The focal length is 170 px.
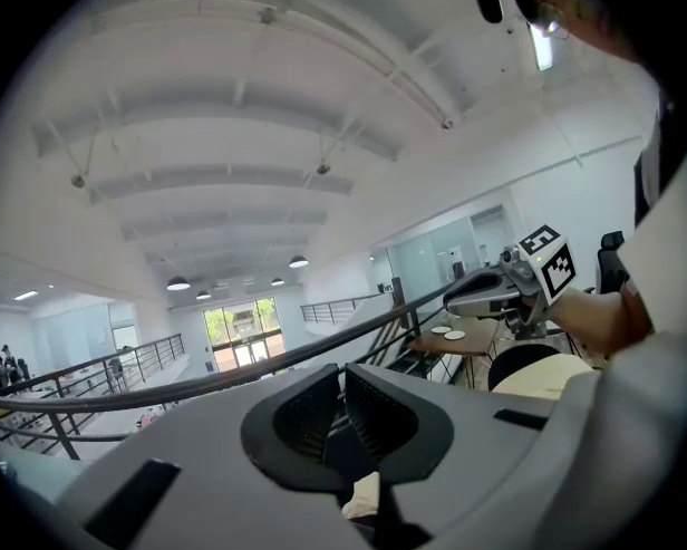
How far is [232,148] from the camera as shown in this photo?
80.59 inches

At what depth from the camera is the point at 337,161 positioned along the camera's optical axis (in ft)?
9.983

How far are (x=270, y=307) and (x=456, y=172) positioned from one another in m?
7.242

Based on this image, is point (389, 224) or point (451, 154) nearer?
point (451, 154)

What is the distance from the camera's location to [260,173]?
2.834 meters

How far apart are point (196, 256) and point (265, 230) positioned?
2.254 metres

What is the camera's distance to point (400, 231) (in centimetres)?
346.3

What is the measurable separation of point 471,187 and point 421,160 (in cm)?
108.3

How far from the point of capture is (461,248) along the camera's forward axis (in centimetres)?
406.6

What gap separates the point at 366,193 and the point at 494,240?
4.167m

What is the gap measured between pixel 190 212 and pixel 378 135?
4284mm

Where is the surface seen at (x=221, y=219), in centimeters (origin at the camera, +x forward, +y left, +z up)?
(355.0, 303.8, 142.0)

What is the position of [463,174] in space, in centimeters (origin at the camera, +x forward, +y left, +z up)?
(217.0, -193.0, 162.6)

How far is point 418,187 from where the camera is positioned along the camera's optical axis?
2861 mm

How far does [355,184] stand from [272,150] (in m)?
2.302

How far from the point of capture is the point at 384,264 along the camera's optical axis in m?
5.785

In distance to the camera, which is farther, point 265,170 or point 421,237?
point 421,237

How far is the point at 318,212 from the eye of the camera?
5.059 m

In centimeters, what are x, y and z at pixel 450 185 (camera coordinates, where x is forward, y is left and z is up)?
(239.6, -179.2, 151.0)

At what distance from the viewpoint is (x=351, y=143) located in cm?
244.3

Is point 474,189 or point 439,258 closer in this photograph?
point 474,189

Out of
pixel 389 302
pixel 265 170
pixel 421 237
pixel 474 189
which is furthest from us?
pixel 421 237

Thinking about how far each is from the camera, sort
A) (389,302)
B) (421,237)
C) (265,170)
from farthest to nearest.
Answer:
(421,237), (389,302), (265,170)
